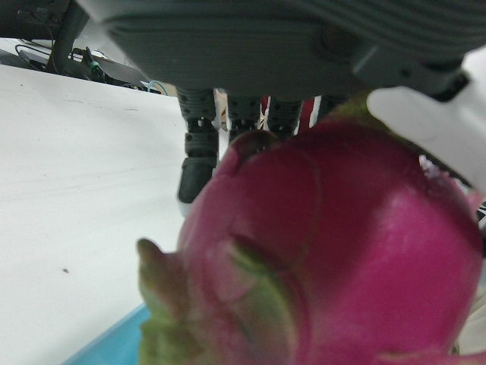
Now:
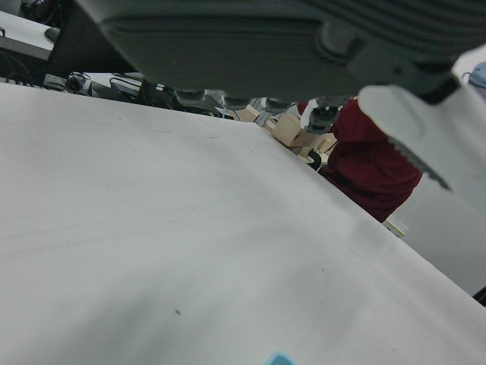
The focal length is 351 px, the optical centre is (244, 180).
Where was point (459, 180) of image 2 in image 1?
moved
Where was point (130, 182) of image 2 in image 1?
[26, 147]
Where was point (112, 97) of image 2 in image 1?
[18, 65]
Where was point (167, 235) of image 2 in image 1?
[64, 199]
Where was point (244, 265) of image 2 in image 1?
[150, 228]
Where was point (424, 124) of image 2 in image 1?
moved
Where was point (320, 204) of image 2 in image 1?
hidden
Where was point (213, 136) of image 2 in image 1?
[132, 108]
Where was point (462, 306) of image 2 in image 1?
hidden
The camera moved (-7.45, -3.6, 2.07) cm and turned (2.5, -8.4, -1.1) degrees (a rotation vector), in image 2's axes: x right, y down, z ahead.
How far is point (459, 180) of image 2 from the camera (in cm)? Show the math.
Same point in image 1: it moved, so can't triangulate
Estimated depth ≈ 9.3 cm
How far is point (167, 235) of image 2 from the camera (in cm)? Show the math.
Same point in image 1: (64, 199)
Lens distortion: small
Corrected for the turn = (64, 199) rotated by (-2.5, 8.4, 1.1) degrees = (124, 210)
Disparity in x = 124 − 167 = -43 px
Pixels from centre = 124 − 244 = -120 px
Depth = (focal length × move right − pixels from centre × move ahead) ÷ disparity = (351 × (-7.45) − (-120) × 2.07) ÷ (-43) = (-2614.95 − (-248.4)) ÷ (-43) = -2366.55 ÷ (-43) = 55.0 cm
